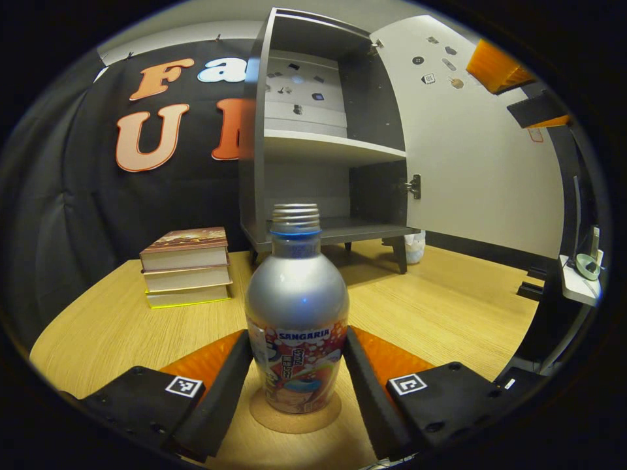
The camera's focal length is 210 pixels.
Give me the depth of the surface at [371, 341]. 11.4 cm
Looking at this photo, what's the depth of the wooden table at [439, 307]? 33.4 cm
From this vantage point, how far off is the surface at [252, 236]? 36.7 cm
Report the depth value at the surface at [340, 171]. 65.4 cm
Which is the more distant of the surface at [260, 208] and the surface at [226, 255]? the surface at [226, 255]
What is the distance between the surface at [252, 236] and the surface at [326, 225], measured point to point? 18.9 cm
